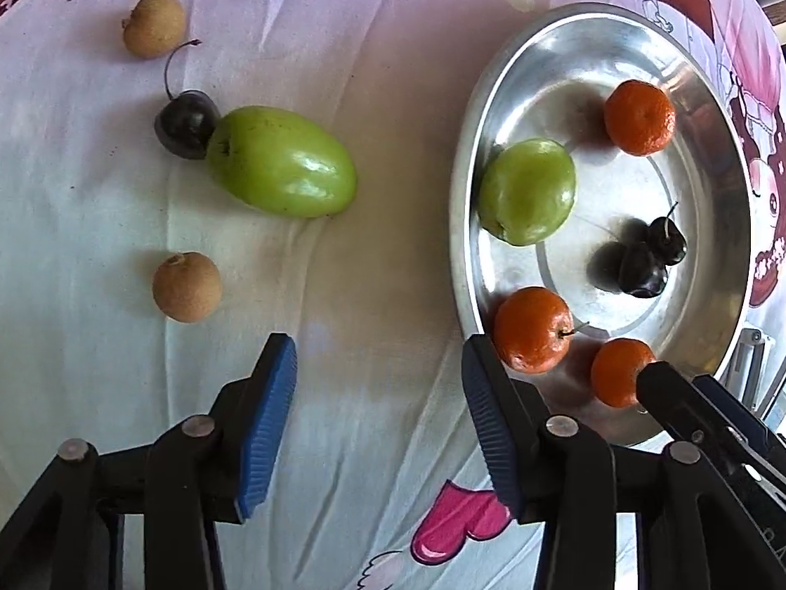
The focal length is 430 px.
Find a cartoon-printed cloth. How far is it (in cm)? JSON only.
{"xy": [32, 216], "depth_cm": 13.5}
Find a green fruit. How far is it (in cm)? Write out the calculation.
Pixel: (270, 156)
Edge pixels: (270, 212), (295, 113)
Size in pixels = √((295 - 270)² + (212 - 113)²) = 102 px
Real size ≈ 3.4 cm
Depth = focal length × real size / size in pixels = 430 × 3.4 / 102 = 14.3 cm
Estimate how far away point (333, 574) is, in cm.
15.9
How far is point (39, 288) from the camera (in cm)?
13.4
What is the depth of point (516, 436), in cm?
7.3
